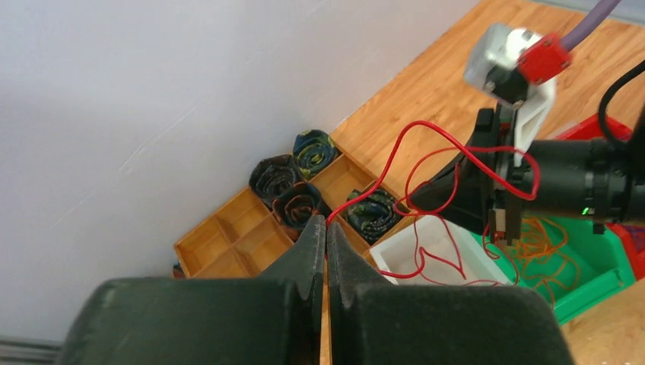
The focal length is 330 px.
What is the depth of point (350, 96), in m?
0.663
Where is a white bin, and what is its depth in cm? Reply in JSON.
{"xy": [392, 252], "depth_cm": 45.6}
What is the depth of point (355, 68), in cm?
63.2
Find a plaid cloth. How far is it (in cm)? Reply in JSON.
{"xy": [316, 152], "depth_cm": 61.4}
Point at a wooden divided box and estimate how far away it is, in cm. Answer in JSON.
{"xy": [238, 241], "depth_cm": 55.2}
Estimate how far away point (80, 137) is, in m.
0.416
